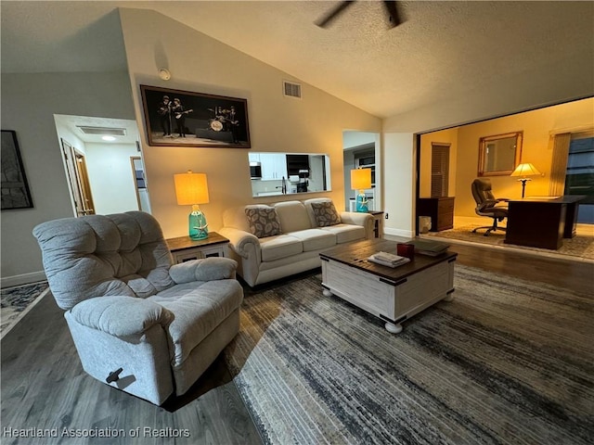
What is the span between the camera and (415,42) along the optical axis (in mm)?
2725

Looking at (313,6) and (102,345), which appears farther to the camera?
(313,6)

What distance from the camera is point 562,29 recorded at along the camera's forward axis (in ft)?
7.77

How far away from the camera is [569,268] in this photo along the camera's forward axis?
9.29 ft

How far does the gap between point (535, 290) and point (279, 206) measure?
9.64 feet

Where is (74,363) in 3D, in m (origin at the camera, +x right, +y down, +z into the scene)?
(-1.57, 1.00, 1.71)

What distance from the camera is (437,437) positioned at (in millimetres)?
1082

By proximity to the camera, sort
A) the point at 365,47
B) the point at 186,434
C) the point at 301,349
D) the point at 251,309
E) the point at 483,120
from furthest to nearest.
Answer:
the point at 483,120
the point at 365,47
the point at 251,309
the point at 301,349
the point at 186,434

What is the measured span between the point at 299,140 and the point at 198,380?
11.0 feet

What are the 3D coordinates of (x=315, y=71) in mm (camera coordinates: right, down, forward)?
(262, -2183, 3494)

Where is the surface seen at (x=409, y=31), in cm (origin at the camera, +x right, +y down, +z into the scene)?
(121, -204, 259)

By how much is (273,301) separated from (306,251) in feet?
2.57

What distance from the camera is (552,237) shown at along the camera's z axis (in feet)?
11.3

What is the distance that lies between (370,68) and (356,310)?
3113mm

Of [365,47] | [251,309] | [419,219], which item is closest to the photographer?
[251,309]

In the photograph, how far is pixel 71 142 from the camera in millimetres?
3768

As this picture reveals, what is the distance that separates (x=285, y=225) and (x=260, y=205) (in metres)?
0.45

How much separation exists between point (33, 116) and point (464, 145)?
26.8ft

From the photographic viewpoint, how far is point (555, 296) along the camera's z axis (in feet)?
7.27

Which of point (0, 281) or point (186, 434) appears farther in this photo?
point (0, 281)

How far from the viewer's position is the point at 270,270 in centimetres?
271

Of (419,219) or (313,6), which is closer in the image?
(313,6)

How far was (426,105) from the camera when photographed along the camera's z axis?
4.07 metres
